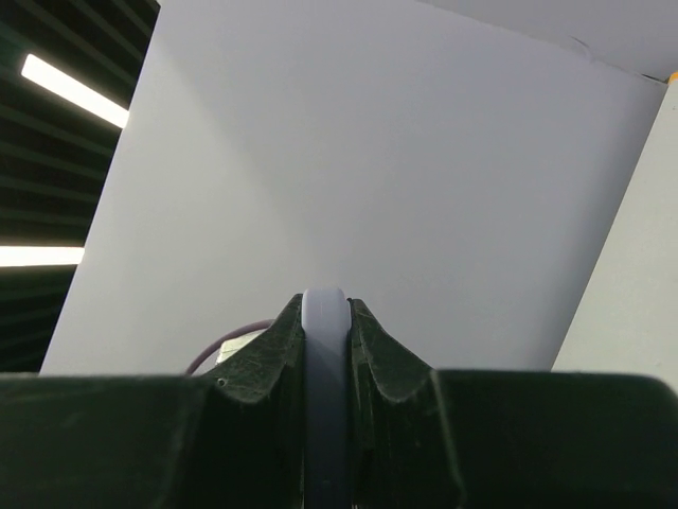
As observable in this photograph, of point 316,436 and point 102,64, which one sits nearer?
point 316,436

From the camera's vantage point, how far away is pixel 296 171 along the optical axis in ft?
2.622

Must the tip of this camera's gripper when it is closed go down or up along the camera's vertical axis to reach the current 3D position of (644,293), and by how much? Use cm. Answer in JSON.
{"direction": "down", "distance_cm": 3.7}

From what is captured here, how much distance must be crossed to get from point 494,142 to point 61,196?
2521 millimetres

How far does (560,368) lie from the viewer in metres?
0.706

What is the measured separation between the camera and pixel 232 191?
0.807 m

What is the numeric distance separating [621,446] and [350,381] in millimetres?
73

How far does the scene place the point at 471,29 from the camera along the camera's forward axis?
2.544 ft

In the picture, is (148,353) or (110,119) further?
(110,119)

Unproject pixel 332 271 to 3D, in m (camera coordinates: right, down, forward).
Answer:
(-0.009, 0.036, 0.801)

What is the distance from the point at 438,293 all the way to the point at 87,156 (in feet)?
8.172

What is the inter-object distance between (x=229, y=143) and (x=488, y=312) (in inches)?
23.29

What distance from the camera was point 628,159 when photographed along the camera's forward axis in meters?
0.765

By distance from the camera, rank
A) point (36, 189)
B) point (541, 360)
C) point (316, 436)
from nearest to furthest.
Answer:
point (316, 436)
point (541, 360)
point (36, 189)

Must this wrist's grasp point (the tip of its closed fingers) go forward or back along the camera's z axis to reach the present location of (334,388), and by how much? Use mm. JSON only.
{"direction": "back", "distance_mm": 50}

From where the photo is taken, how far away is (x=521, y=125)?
77.5cm

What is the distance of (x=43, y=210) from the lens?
2.342 m

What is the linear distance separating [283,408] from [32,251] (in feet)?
9.403

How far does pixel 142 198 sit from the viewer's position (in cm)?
81.8

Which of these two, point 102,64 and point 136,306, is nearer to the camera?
point 136,306

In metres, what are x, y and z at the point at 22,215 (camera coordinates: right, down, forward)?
(-1.692, -0.201, 2.221)

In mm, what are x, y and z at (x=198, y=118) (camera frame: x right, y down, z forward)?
(-269, -262, 807)

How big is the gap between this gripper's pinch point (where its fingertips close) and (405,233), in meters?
0.658

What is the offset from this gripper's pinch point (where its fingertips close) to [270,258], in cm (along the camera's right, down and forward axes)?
(-12.5, -0.9, 65.7)

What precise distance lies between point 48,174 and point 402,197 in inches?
90.36

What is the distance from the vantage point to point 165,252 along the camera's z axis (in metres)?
0.818

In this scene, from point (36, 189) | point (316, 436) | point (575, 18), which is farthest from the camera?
point (36, 189)
